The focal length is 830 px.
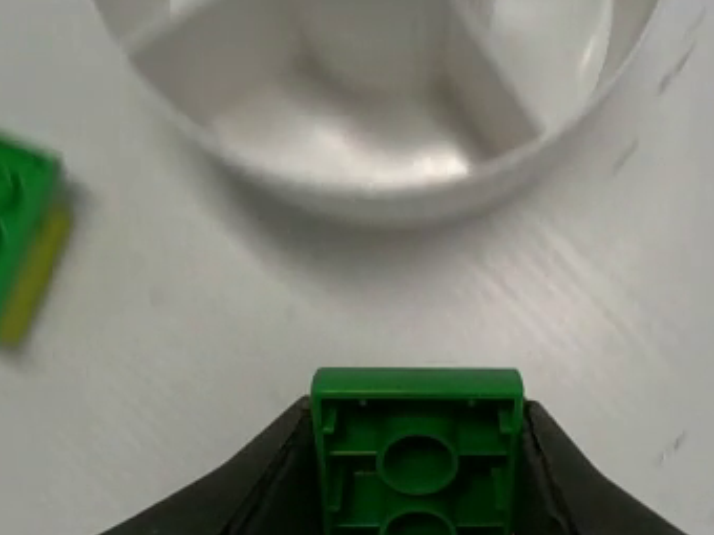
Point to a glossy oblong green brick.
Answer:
[416, 496]

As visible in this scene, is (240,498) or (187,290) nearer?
(240,498)

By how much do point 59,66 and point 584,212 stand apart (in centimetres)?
19.6

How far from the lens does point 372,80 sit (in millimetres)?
276

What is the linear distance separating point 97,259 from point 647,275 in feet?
0.643

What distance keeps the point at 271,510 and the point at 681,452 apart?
0.717ft

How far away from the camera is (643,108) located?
0.952 feet

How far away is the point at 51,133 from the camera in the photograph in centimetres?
31.4

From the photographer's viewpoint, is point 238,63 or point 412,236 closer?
point 238,63

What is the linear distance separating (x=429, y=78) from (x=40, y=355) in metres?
0.167

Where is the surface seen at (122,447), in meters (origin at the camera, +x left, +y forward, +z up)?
(0.082, 0.297, -0.064)

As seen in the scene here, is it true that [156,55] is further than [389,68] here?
No

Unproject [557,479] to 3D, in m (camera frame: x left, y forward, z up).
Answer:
(-0.025, 0.101, -0.027)

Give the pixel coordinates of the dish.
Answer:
(624, 24)

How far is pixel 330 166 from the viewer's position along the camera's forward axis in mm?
297

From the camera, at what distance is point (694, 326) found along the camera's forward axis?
27.9cm

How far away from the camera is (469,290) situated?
0.950 ft

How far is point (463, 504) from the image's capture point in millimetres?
137

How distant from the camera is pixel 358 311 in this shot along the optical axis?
29.3cm
